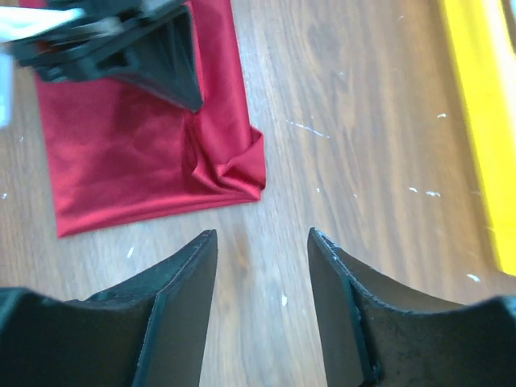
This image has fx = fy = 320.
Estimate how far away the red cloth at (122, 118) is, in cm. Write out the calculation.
Real size ≈ 17.4 cm
Edge pixels: (44, 133), (244, 96)
Size in the image = sqrt((244 - 44)^2 + (133 - 96)^2) = 203 px
Distance = focal length * real size / size in the image = 320 * 17.4 / 203 = 27.4 cm
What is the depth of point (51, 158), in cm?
26.5
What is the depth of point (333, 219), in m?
0.298
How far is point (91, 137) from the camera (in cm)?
26.9
